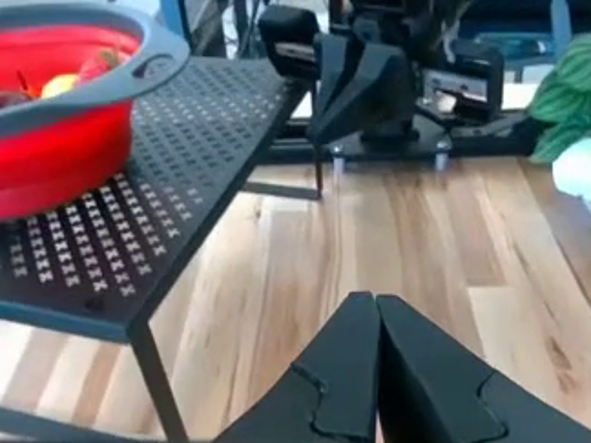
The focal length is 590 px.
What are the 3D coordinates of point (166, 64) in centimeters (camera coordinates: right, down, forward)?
(-6.9, -8.5, 32.3)

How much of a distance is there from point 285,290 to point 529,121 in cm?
34.1

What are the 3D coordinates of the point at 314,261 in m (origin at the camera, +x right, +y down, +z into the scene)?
(0.017, 0.035, 0.517)

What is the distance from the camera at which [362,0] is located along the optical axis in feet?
1.32

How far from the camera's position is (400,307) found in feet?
0.32

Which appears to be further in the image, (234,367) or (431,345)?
(234,367)

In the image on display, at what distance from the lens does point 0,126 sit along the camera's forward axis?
0.911 feet

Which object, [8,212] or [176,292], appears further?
[176,292]

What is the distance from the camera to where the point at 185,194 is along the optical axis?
362 mm

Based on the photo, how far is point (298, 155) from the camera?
2.159 feet

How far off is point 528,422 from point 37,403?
42.3cm

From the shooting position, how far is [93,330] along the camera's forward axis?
282 millimetres

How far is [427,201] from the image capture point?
579 millimetres

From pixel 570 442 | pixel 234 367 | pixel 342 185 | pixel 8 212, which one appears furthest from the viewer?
pixel 342 185

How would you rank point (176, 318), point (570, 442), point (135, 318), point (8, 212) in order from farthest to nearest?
point (176, 318), point (8, 212), point (135, 318), point (570, 442)

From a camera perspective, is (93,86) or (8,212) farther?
(8,212)

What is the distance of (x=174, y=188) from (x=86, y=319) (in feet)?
0.37

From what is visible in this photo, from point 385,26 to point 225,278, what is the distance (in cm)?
24.4

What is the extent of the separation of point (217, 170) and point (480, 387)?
0.33 metres

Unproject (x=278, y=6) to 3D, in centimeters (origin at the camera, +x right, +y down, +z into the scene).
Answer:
(-1.2, -16.1, 44.4)

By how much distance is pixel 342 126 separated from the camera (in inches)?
15.54

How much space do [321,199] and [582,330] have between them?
0.27 metres

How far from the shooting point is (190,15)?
1750 millimetres
